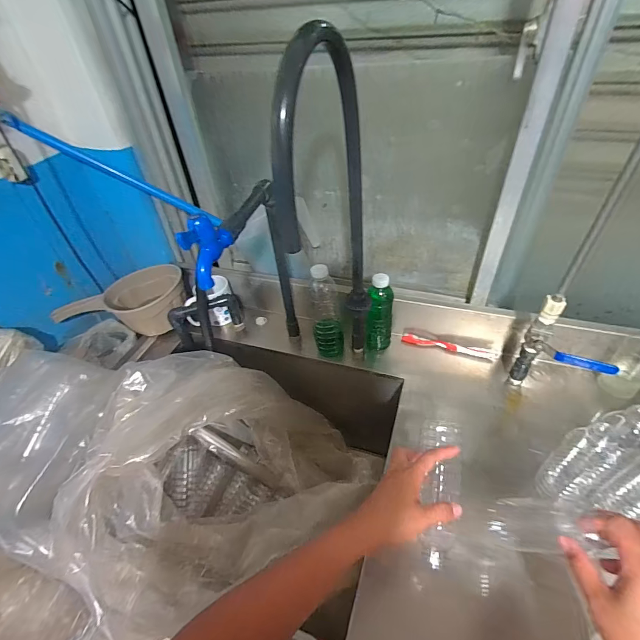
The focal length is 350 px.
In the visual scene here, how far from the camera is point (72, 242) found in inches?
30.49

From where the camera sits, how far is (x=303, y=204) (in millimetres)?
798

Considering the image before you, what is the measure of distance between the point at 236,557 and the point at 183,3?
954 millimetres

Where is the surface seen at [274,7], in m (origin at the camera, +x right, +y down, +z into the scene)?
(-0.092, -0.636, 0.721)

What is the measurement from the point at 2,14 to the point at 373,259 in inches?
32.54

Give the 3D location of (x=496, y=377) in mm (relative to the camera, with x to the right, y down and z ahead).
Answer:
(366, 119, 735)

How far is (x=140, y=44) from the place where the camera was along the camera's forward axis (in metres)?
0.717

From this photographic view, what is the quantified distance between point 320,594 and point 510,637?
1.248 ft

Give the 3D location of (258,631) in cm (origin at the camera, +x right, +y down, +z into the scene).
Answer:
(-5.8, 29.4, 33.4)

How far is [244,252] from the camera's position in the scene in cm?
85.7

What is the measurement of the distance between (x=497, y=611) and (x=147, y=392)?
646 mm

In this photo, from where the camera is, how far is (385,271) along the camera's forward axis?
2.840 ft

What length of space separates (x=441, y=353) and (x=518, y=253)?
0.822ft

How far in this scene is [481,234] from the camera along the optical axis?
0.723 metres

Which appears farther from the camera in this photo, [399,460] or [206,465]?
[206,465]

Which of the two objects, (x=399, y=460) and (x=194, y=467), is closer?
(x=399, y=460)

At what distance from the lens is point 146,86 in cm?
75.6

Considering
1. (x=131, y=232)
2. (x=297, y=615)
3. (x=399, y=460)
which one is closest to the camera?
(x=297, y=615)

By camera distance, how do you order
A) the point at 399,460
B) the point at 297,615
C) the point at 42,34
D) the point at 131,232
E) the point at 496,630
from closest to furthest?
the point at 297,615
the point at 399,460
the point at 496,630
the point at 42,34
the point at 131,232

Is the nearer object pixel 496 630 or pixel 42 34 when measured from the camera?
pixel 496 630

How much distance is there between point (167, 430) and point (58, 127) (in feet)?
2.339

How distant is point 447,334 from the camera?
0.772 m

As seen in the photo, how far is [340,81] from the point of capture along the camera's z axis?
1.342ft
